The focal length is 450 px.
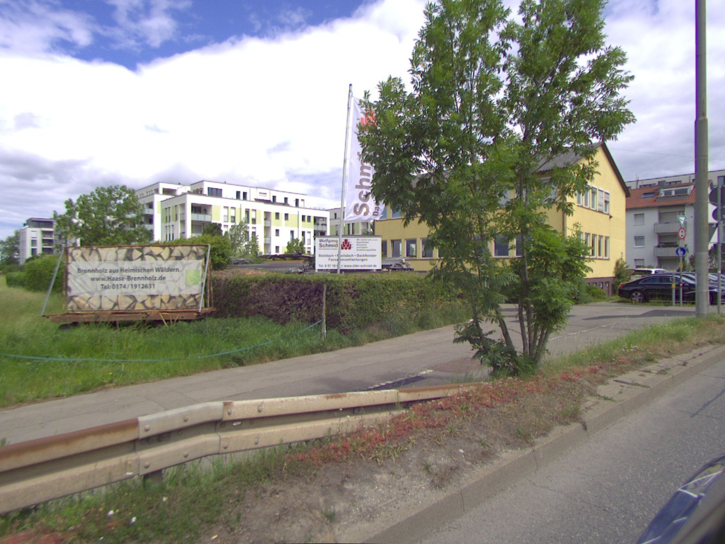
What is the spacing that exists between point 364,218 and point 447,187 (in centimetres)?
1010

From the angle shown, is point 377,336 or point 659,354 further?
point 377,336

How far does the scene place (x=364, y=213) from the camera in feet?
50.3

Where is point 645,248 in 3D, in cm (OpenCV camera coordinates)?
(3434, -283, 5742)

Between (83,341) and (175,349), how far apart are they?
2.34 metres

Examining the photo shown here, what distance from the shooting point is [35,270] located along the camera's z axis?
3992 cm

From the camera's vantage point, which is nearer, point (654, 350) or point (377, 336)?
point (654, 350)

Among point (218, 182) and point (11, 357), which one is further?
point (218, 182)

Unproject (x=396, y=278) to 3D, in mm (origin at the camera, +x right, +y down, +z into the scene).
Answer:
(1089, 192, 14843)

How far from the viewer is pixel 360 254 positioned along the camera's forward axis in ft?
58.5

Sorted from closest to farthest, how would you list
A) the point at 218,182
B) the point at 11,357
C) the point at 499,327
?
the point at 499,327 → the point at 11,357 → the point at 218,182

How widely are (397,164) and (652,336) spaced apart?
21.3 feet

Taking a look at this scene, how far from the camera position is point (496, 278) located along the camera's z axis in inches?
199

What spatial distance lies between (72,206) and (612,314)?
49588 millimetres

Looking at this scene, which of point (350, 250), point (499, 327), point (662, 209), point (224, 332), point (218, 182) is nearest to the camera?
point (499, 327)

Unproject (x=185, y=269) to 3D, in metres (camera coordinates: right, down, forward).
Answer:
(-5.88, -0.08, 14.55)

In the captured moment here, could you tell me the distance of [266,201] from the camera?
76.3m

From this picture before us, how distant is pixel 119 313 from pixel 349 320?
8043 mm

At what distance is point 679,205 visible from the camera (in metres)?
55.0

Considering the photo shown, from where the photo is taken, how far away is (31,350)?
9.47 m

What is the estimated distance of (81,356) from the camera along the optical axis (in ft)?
34.1

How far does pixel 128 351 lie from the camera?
34.4ft

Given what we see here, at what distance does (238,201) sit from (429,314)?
61.1m
